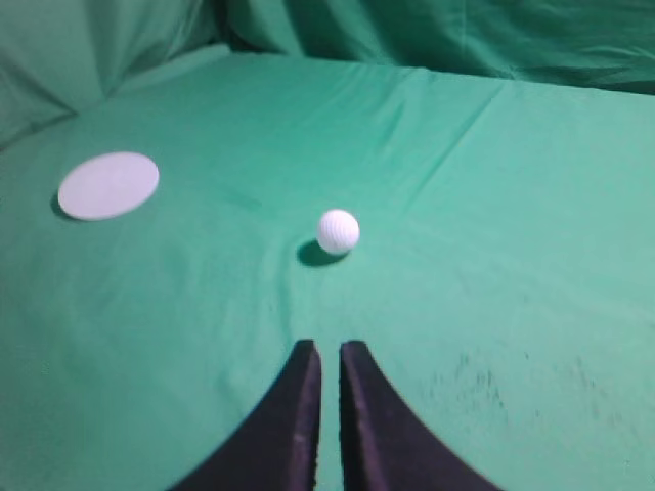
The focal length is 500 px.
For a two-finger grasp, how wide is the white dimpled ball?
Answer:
3.9 cm
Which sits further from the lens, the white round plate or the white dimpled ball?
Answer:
the white round plate
